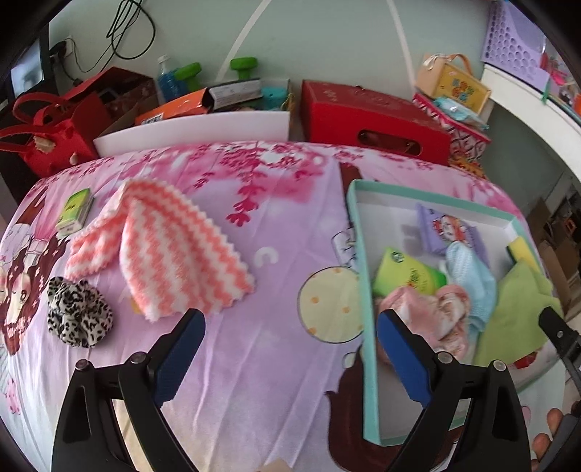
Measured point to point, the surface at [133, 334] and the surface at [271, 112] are 0.34 m apart.
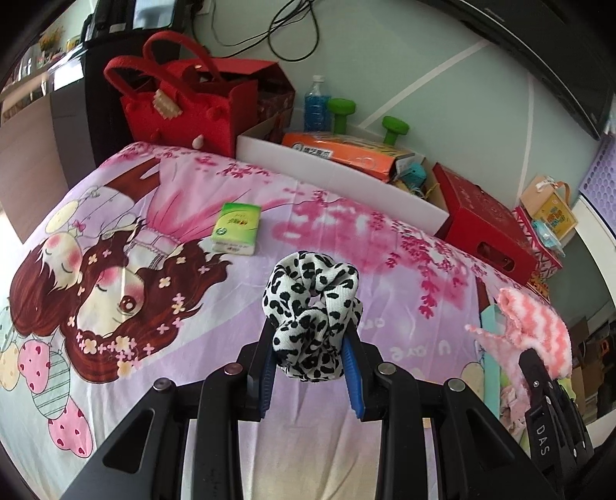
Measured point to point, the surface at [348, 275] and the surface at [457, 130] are 0.67 m apart.
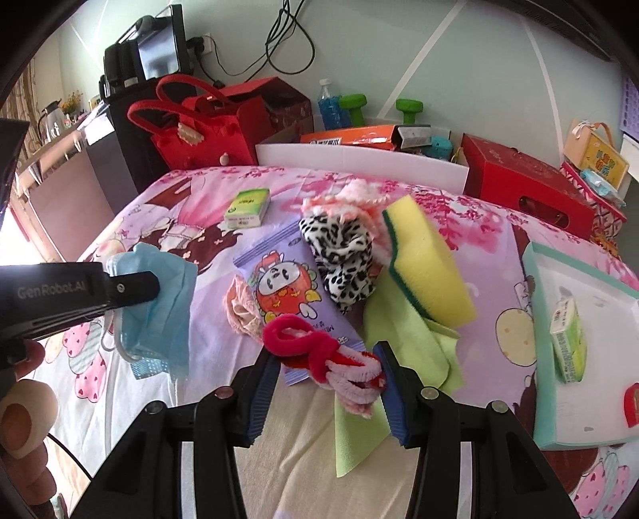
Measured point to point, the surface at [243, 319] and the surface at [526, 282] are 0.30 m apart.
